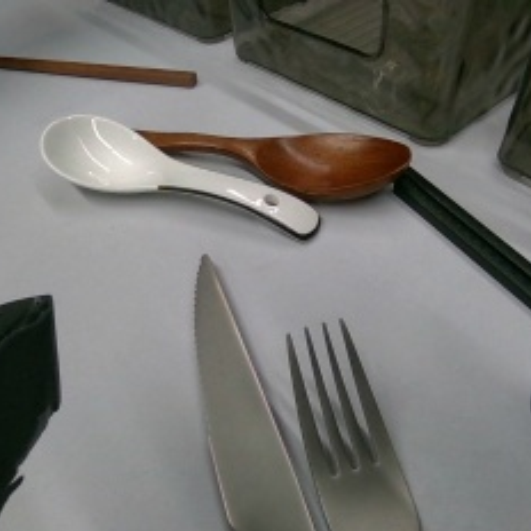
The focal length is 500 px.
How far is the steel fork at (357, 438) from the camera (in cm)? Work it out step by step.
Actual size ≈ 2.3 cm
Edges: (307, 455), (385, 429)
Size in the image = √((385 − 307)² + (455 − 429)²) = 82 px
Depth = focal length × actual size / size in the image = 500 × 2.3 / 82 = 14.0 cm
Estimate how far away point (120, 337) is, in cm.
17.5
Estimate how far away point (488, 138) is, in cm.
22.3
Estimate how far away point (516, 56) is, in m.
0.22
